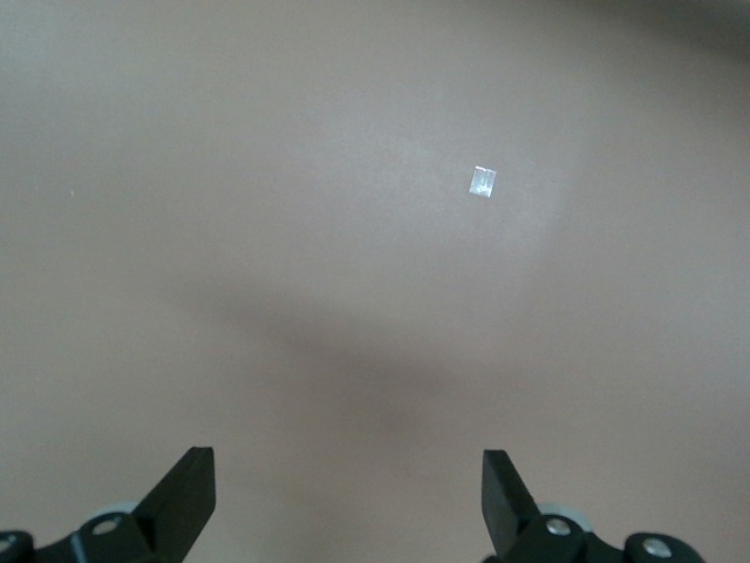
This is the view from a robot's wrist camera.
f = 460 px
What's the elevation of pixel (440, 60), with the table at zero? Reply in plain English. Relative to the table, the height of pixel (440, 60) is 0.0 cm.
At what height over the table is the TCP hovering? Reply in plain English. The fingertips are 37.3 cm off the table.
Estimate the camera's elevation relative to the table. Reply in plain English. The camera is 52.7 cm above the table.
